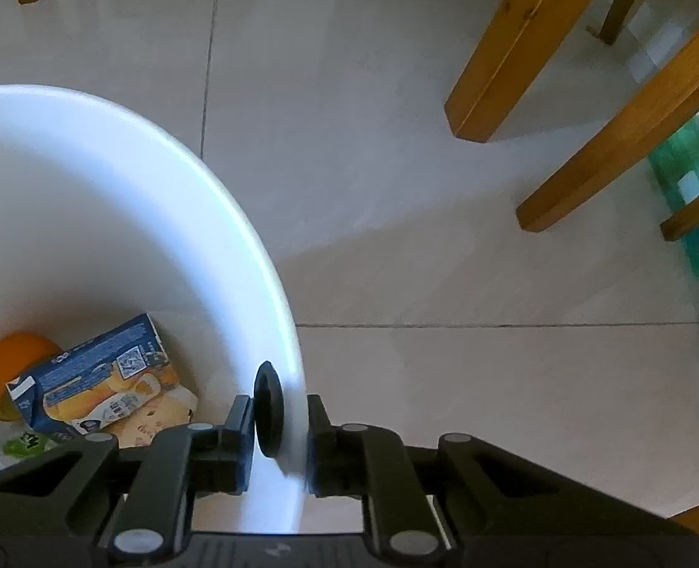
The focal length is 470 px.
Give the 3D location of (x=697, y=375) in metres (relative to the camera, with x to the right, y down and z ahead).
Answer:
(0.584, 0.140, 0.607)

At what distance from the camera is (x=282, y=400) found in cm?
11.8

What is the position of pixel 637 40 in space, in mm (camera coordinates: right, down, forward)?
(833, -688, 1005)

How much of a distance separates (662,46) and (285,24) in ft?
3.384

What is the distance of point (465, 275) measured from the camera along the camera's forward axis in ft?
1.721

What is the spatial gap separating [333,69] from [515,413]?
1.608 feet

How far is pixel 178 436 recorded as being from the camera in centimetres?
8.7

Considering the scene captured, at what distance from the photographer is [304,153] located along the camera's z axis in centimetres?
52.2

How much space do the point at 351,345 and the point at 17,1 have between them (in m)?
0.725

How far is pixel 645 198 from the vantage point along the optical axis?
28.23 inches

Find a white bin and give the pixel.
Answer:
(0, 195)

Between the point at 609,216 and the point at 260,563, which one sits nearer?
the point at 260,563

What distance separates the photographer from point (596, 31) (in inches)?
37.09

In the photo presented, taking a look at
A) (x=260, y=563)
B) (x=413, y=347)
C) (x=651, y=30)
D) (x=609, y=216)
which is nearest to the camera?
(x=260, y=563)

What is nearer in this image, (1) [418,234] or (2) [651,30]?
(1) [418,234]

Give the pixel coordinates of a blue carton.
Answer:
(100,380)

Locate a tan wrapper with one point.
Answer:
(156, 421)

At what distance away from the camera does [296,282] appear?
1.506 ft

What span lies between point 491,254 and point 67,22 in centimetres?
66.5

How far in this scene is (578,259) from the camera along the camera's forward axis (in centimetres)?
59.5
